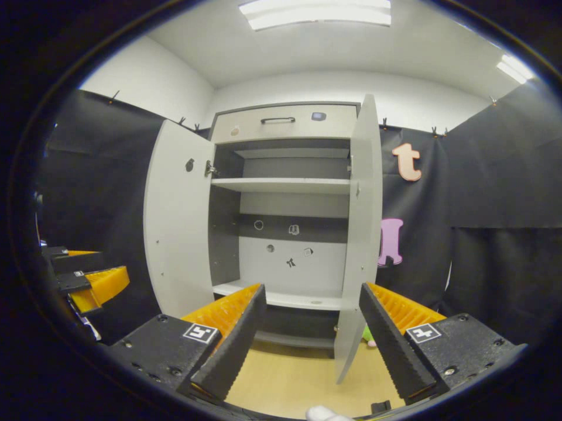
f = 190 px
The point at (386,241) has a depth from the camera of 12.0 inches.
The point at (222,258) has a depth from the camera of 9.8 inches.
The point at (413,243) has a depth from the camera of 11.4 inches.
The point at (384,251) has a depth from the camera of 11.9 inches.
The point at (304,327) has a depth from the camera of 8.6 inches.
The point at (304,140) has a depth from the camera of 7.4 inches.
